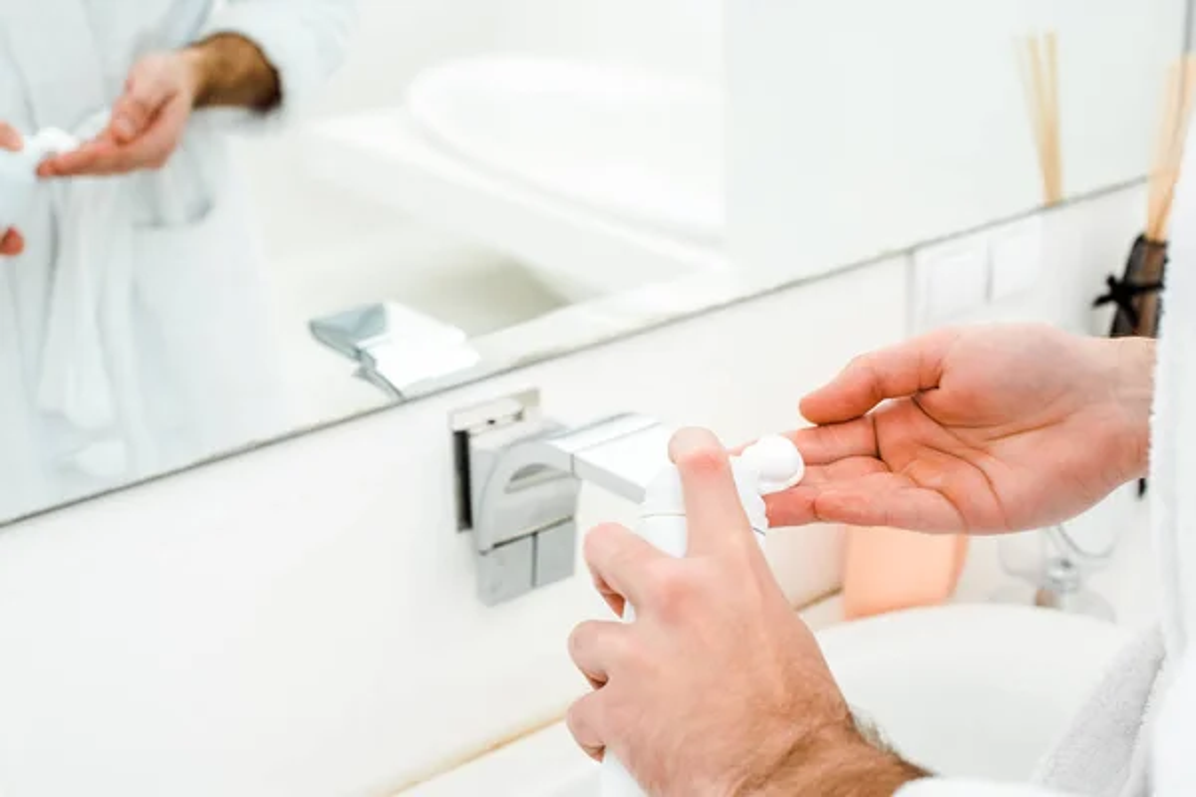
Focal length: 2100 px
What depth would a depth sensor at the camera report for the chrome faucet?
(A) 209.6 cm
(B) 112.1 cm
(B)
